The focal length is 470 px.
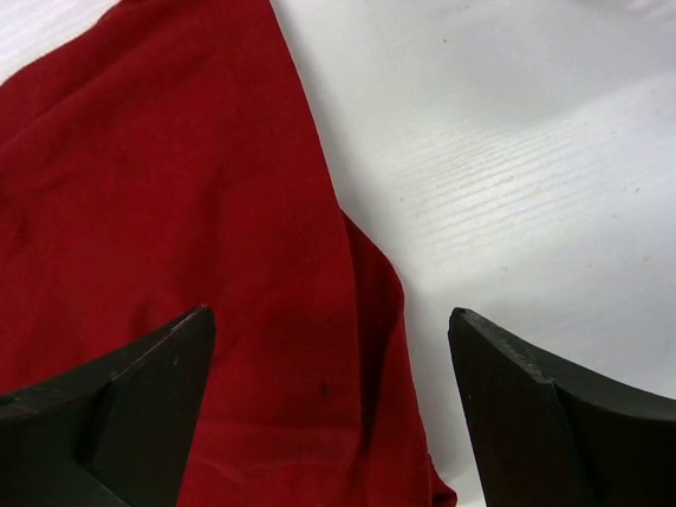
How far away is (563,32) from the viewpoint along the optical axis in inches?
7.34

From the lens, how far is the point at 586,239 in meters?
0.189

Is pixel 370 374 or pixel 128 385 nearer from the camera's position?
pixel 128 385

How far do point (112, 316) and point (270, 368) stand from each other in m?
0.073

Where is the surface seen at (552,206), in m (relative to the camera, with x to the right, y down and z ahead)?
(0.087, -0.019, 0.190)

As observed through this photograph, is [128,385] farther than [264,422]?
No

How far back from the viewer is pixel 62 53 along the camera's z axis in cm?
18.8

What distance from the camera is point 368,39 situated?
19.4 centimetres

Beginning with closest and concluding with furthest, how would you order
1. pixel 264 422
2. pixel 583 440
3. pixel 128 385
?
1. pixel 583 440
2. pixel 128 385
3. pixel 264 422

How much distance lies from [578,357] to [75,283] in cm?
21.5

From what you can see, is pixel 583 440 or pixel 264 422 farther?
pixel 264 422

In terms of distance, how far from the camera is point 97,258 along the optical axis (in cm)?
19.5

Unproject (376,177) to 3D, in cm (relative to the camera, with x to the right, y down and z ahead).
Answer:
(1.6, -3.2, 19.7)

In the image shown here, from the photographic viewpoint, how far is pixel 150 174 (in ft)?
0.631

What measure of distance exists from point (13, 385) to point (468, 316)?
206 millimetres

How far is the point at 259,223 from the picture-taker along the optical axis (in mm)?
187

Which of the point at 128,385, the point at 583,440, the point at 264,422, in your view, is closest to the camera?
the point at 583,440

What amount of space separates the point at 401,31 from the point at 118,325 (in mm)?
173

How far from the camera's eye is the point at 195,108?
0.622ft

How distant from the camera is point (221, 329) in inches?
7.55

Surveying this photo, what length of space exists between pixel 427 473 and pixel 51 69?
8.81 inches

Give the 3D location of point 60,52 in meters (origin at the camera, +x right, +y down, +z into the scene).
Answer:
(-0.115, -0.083, 0.188)

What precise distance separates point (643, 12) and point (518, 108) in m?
0.059
